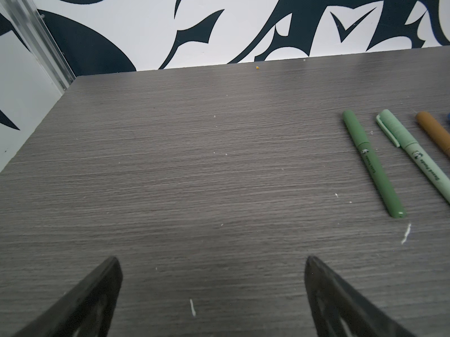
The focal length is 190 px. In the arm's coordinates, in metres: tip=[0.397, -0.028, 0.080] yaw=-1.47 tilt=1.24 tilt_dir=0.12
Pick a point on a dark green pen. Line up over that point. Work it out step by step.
Dark green pen: at (384, 185)
Spot straight below the gripper: (214, 299)
Gap right in the image ≈ 0.167 m
Gap up in the image ≈ 0.080 m
Image right, in the arm's axes = (cos(yaw), sin(yaw)) = (cos(-1.47), sin(-1.47)) = (0.101, -0.995)
Image up, in the arm's axes = (-sin(yaw), cos(yaw)) = (0.995, 0.101)
Move = gap right · image right + gap up · image up = 0.167 · (0.101, -0.995) + 0.080 · (0.995, 0.101) = (0.096, -0.158) m
New position = tip + move = (0.397, -0.028) + (0.096, -0.158) = (0.493, -0.186) m
Length of the move = √(0.096² + (-0.158)²) = 0.185 m
Lined up already (within 0.02 m)? 0.185 ≥ 0.02, so no
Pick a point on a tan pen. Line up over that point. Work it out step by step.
Tan pen: at (427, 123)
Spot straight below the gripper: (214, 299)
Gap right in the image ≈ 0.265 m
Gap up in the image ≈ 0.157 m
Image right, in the arm's axes = (cos(yaw), sin(yaw)) = (cos(-1.47), sin(-1.47)) = (0.101, -0.995)
Image up, in the arm's axes = (-sin(yaw), cos(yaw)) = (0.995, 0.101)
Move = gap right · image right + gap up · image up = 0.265 · (0.101, -0.995) + 0.157 · (0.995, 0.101) = (0.183, -0.248) m
New position = tip + move = (0.397, -0.028) + (0.183, -0.248) = (0.580, -0.276) m
Length of the move = √(0.183² + (-0.248)²) = 0.308 m
Lined up already (within 0.02 m)? 0.308 ≥ 0.02, so no
